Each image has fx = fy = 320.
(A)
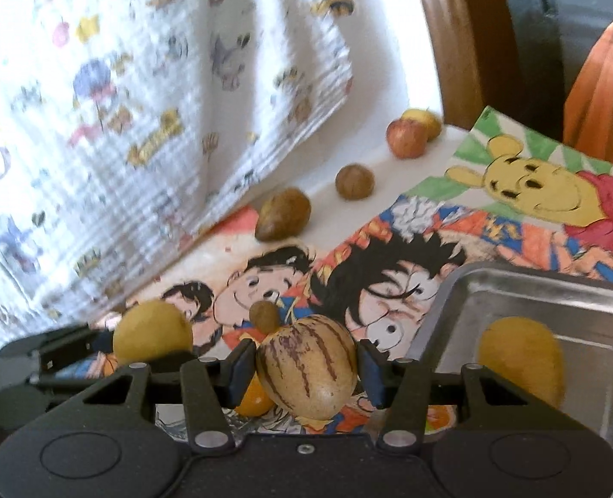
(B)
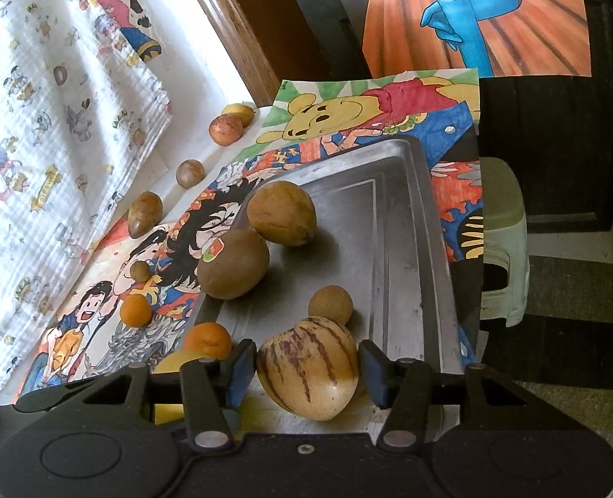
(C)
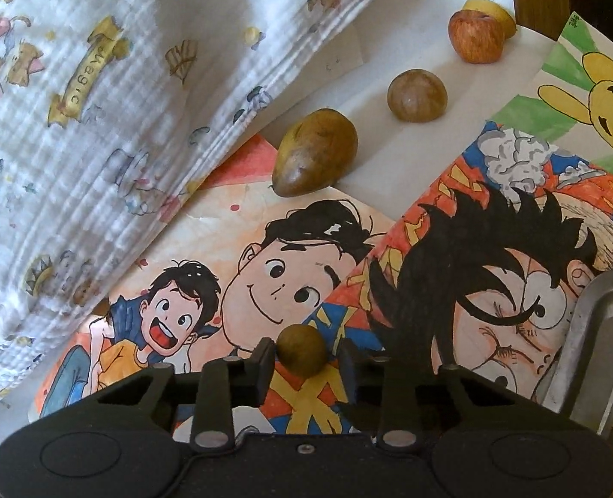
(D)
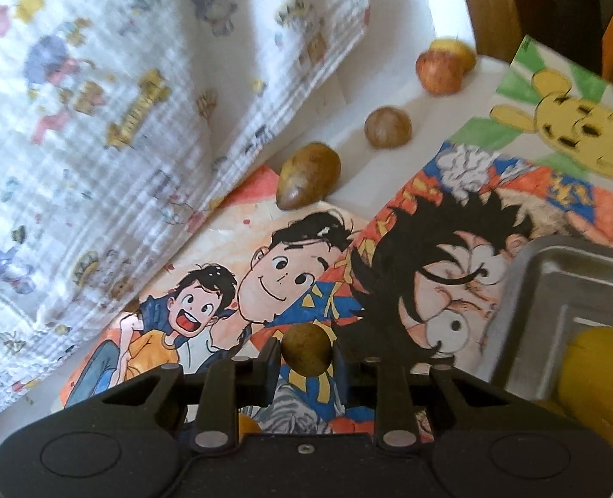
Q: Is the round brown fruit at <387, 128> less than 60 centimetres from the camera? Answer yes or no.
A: yes
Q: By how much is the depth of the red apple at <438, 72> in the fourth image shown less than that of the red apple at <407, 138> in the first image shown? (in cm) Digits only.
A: 10.5
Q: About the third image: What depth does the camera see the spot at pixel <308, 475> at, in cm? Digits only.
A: 4.5
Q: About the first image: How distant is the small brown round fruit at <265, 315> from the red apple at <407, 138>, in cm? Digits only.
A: 32.6
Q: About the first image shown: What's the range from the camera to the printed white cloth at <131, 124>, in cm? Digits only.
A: 26.0
